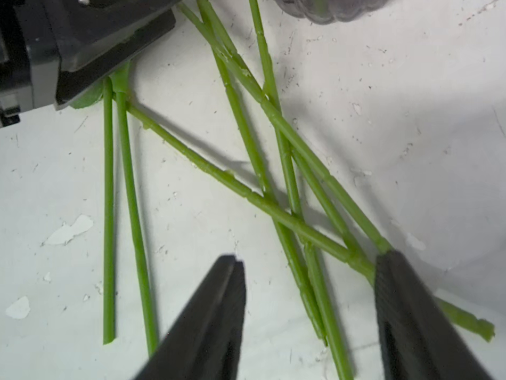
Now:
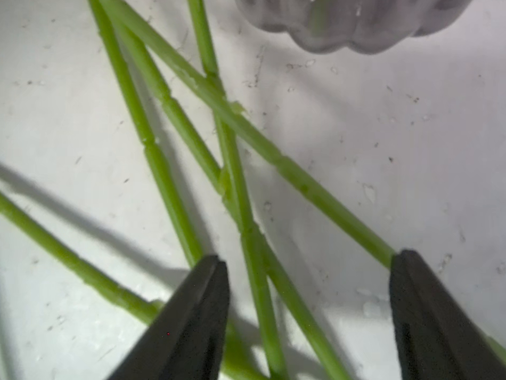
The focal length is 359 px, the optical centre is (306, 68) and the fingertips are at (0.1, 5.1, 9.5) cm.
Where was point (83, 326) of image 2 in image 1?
[187, 198]
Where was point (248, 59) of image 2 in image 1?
[284, 39]
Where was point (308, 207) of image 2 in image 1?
[320, 121]
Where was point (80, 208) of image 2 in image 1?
[189, 130]
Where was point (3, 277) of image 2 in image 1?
[147, 170]
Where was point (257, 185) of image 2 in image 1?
[288, 108]
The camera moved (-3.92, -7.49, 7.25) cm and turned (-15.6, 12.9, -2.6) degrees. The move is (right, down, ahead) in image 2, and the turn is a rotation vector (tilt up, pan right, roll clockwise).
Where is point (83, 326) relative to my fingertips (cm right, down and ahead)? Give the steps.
In image 1: (187, 198)
Lens distortion: small
Without the rotation = (187, 198) rotated by (15.6, -12.9, 2.6) degrees = (95, 95)
Parallax in y = 95 − 326 = -231 px
Pixels from centre = 95 − 68 = 27 px
Depth = (focal length × move down − pixels from centre × move ahead) ÷ parallax = (359 × (-7.49) − 27 × 7.25) ÷ (-231) = (-2688.91 − 195.75) ÷ (-231) = -2884.66 ÷ (-231) = 12.5 cm
Right of the camera ≈ -7.8 cm
Down from the camera ≈ 8.4 cm
From the fingertips = (right, down, depth) − fingertips = (-7.8, 8.4, 12.5) − (0.1, 5.1, 9.5) = (-7.9, 3.3, 3.0) cm
Between the fingers? no
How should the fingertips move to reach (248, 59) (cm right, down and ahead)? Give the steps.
In image 1: (284, 39)
Lens distortion: small
Without the rotation = (284, 39) rotated by (15.6, -12.9, 2.6) degrees = (200, -71)
Parallax in y = -71 − 59 = -130 px
Pixels from centre = -71 − 68 = -139 px
Depth = (focal length × move down − pixels from centre × move ahead) ÷ parallax = (359 × (-7.49) − (-139) × 7.25) ÷ (-130) = (-2688.91 − (-1007.75)) ÷ (-130) = -1681.16 ÷ (-130) = 12.9 cm
Right of the camera = (x − centre x) × depth ÷ focal length = (248 − 306) × 12.9 ÷ 359 = -2.1 cm
Down from the camera = (y − centre y) × depth ÷ focal length = (59 − 68) × 12.9 ÷ 359 = -0.3 cm
From the fingertips = (right, down, depth) − fingertips = (-2.1, -0.3, 12.9) − (0.1, 5.1, 9.5) = (-2.2, -5.4, 3.4) cm
Between the fingers? no
